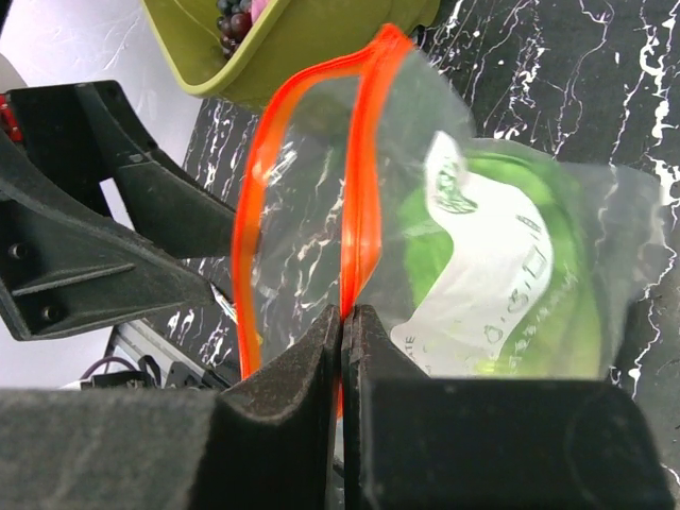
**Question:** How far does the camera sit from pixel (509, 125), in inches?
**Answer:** 15.9 in from the camera.

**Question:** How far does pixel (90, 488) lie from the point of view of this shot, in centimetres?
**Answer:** That's 3.0 cm.

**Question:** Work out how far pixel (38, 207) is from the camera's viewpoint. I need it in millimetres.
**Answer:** It's about 185 mm away.

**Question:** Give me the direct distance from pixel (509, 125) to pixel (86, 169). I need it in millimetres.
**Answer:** Straight line: 333 mm.

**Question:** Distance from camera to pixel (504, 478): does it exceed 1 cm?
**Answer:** yep

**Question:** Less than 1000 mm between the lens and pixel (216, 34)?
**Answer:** yep

